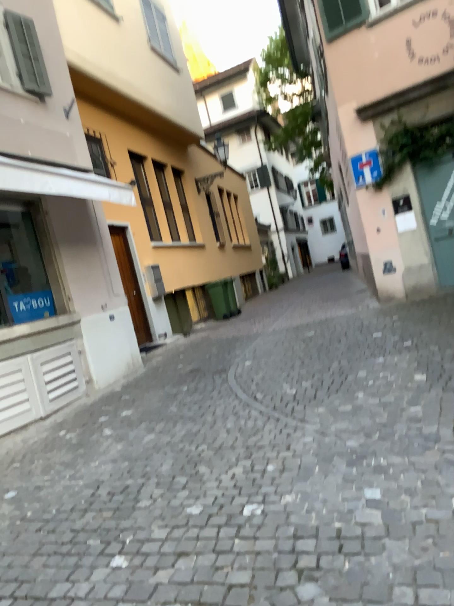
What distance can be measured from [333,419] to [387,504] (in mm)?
1300

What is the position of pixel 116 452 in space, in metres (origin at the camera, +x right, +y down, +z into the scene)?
(-0.87, 1.23, 3.97)

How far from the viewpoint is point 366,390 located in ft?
13.7

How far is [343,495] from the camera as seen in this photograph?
8.82 feet

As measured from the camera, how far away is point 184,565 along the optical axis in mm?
2271

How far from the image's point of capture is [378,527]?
2.35 m

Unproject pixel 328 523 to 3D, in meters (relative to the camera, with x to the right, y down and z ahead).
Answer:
(0.51, 1.11, 2.46)

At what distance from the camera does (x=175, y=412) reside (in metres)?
4.61

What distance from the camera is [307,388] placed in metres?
4.61

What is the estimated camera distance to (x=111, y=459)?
3826 mm

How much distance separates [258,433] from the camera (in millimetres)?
3867

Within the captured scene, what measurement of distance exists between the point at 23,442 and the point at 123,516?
221cm

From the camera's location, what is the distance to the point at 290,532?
2.43 m

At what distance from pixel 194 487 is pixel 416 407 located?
1670 millimetres

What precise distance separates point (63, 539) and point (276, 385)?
8.17 feet

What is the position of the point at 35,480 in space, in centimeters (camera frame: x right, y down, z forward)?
(-141, 136, 370)
